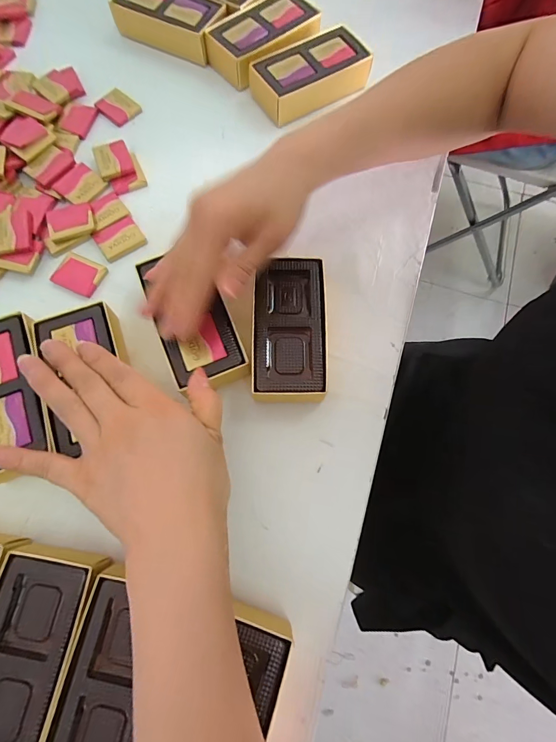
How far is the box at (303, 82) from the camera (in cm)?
37.3
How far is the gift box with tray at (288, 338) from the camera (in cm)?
28.8
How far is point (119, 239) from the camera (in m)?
0.322
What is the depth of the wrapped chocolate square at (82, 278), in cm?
31.4
